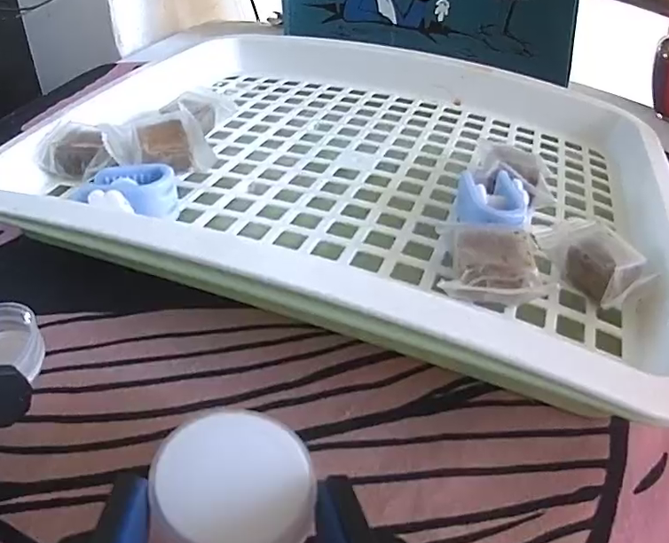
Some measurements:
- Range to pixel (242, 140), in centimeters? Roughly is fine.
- 29 cm or so.
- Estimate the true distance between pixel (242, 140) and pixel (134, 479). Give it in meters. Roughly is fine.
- 0.22 m
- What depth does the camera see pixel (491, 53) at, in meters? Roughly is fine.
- Pixel (491, 53) sits about 0.42 m away.
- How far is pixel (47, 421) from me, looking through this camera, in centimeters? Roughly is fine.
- Approximately 15 cm.
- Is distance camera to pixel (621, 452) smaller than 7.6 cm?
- nope
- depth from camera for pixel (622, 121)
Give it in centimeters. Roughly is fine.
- Somewhere near 30 cm.
